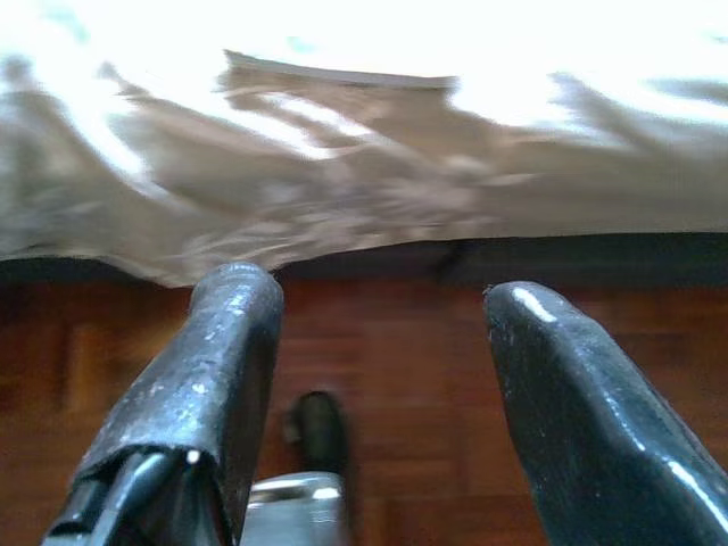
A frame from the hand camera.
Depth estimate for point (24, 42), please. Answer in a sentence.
The camera is 27 cm from point (24, 42).
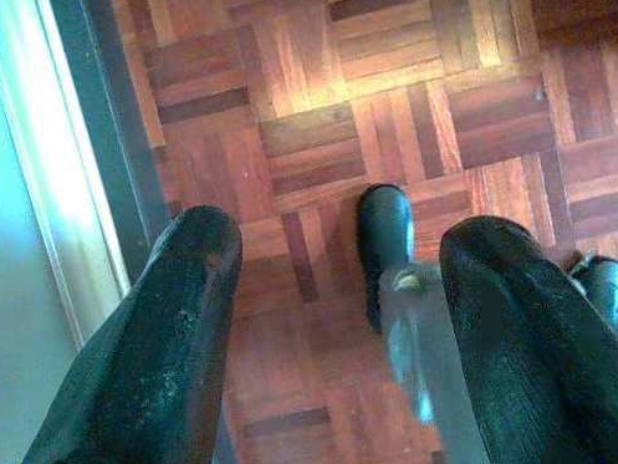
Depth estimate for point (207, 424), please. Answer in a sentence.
The camera is 7 cm from point (207, 424).
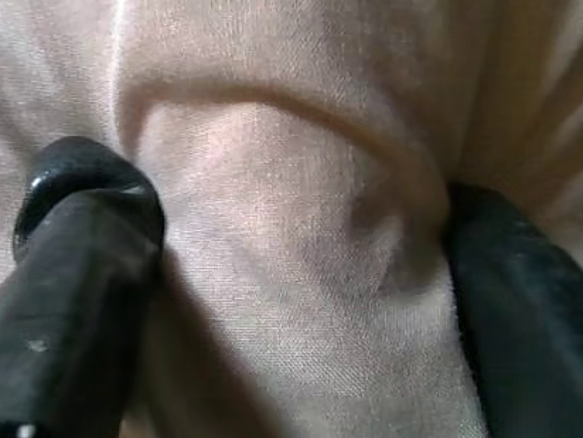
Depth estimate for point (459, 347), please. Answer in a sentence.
The camera is 8 cm from point (459, 347).
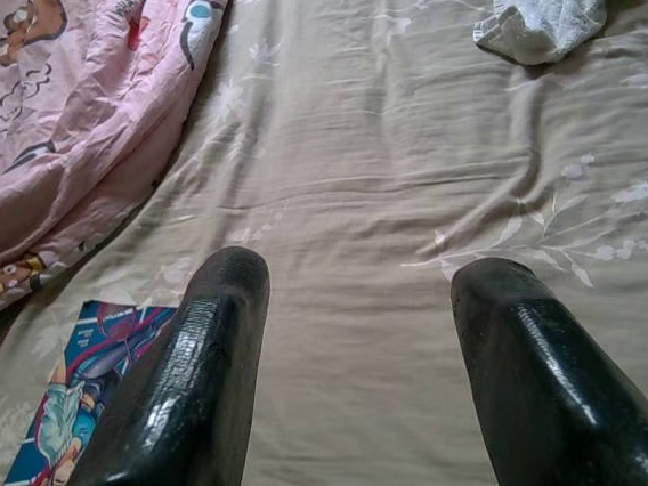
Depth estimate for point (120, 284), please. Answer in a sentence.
The camera is 50 cm from point (120, 284).
